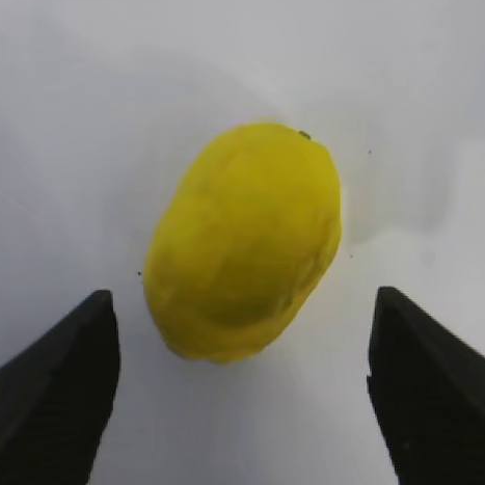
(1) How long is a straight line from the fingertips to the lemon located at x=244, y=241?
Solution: 19 millimeters
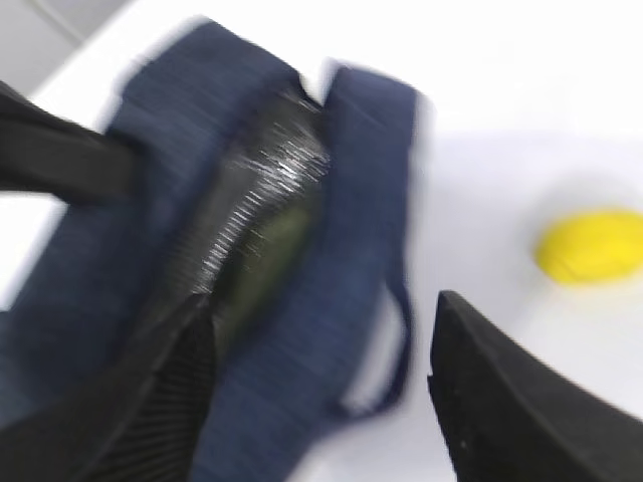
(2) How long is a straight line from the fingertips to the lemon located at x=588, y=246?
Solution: 305 millimeters
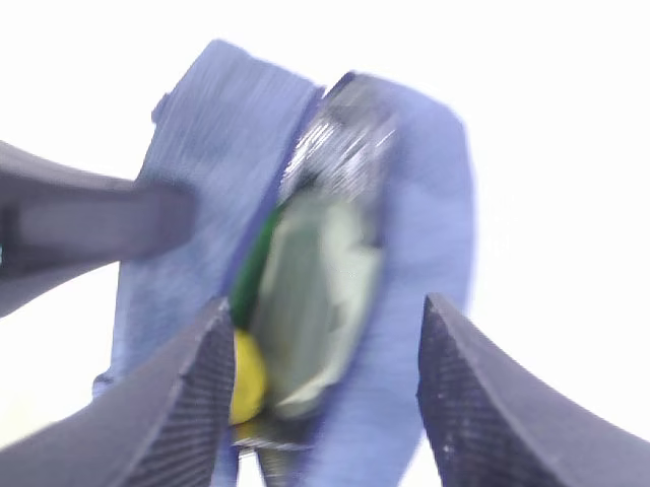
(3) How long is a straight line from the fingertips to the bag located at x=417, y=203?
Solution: 48 millimeters
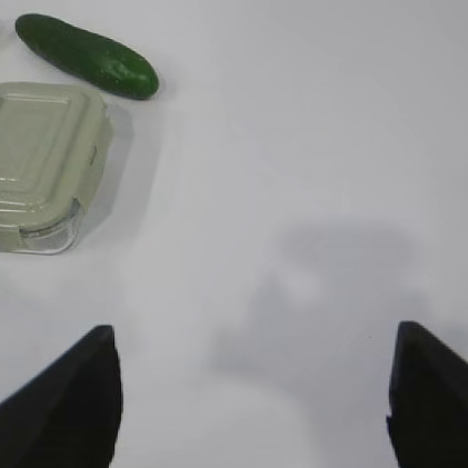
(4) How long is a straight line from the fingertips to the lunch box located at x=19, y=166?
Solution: 320 millimeters
